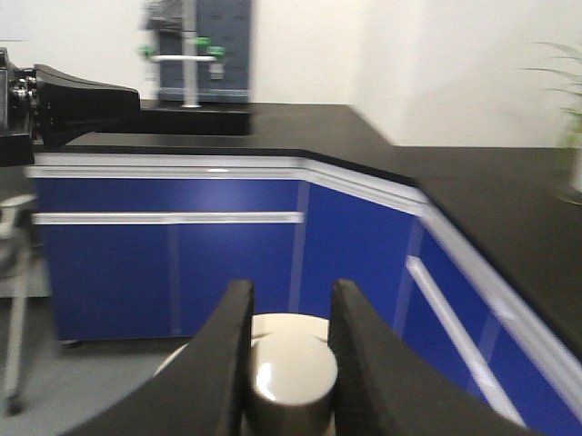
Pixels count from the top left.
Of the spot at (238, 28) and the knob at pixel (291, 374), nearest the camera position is the knob at pixel (291, 374).
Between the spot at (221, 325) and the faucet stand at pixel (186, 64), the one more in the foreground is the spot at (221, 325).
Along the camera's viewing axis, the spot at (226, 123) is 1.55 m out.
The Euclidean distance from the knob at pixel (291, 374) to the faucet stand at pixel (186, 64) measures 1.63 m.
